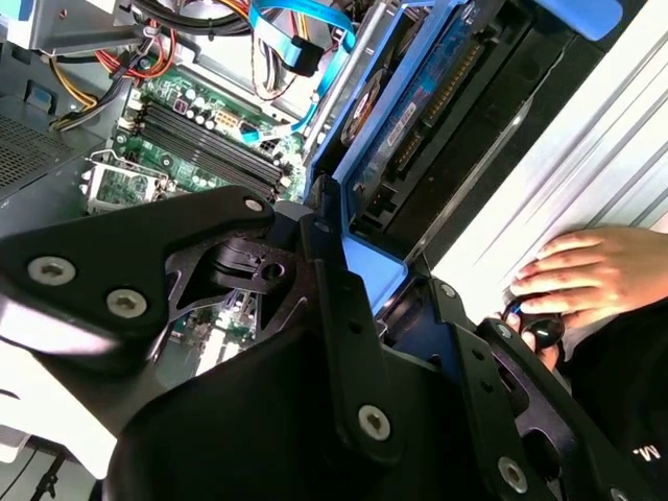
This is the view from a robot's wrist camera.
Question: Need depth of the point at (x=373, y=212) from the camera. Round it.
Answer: Depth: 14 centimetres.

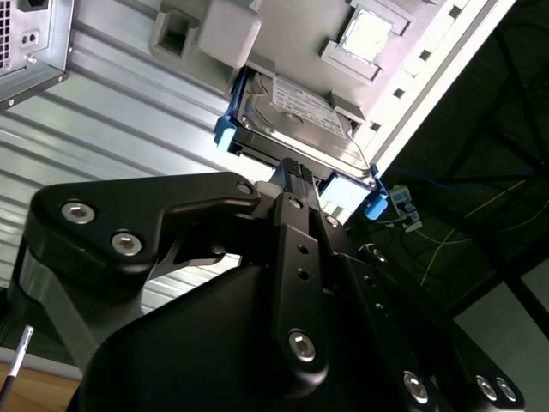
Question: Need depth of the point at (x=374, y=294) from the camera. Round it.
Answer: Depth: 9 centimetres.

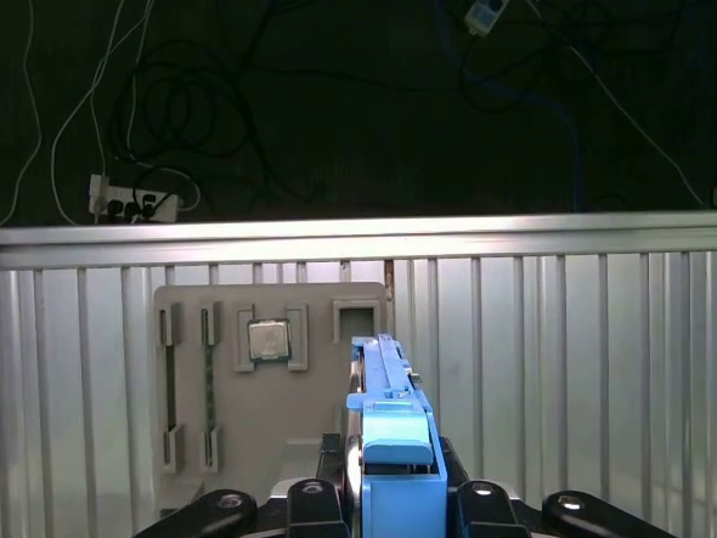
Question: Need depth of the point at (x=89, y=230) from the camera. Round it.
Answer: Depth: 43 centimetres.

